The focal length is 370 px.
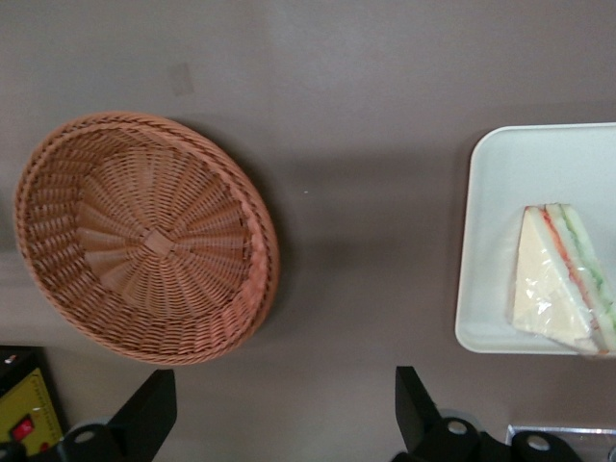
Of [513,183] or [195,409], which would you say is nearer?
[513,183]

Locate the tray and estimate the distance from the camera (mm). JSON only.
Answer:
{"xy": [500, 192], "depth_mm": 392}

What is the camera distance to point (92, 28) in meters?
0.38

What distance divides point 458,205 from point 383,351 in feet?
0.68

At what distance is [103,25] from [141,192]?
0.17 m

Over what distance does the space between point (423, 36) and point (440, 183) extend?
144mm

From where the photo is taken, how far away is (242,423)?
0.55m

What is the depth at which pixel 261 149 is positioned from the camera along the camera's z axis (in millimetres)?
405

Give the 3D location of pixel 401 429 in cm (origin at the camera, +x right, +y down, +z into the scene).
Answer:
(3.4, 7.2, 13.8)

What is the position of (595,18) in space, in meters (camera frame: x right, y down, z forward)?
(0.253, -0.194, 0.332)

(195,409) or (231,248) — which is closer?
(231,248)

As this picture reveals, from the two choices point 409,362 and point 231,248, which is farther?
point 409,362

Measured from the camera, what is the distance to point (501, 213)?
40.0cm

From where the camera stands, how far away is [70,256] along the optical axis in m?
0.45

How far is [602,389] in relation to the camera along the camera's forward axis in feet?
1.53

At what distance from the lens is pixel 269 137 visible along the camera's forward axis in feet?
1.31

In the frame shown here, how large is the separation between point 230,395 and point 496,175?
1.472 feet

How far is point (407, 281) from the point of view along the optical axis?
0.44 metres
